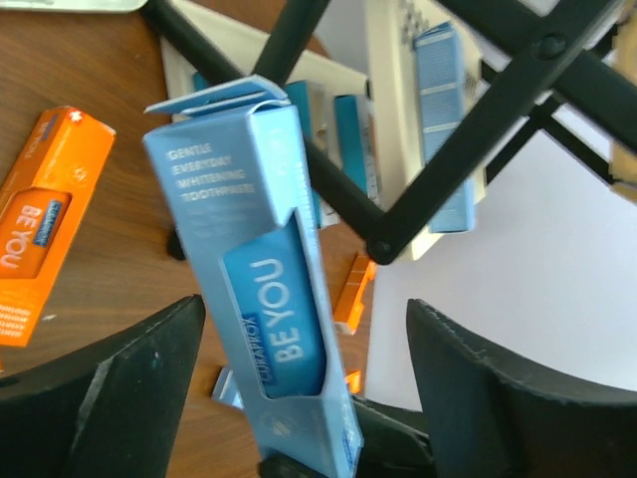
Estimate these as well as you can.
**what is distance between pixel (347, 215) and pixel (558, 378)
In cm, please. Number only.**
21.6

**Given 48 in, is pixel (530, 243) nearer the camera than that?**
yes

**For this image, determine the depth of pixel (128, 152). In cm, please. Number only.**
33.6

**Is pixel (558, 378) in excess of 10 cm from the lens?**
no

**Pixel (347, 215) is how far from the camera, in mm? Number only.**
284

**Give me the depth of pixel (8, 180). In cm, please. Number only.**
25.3

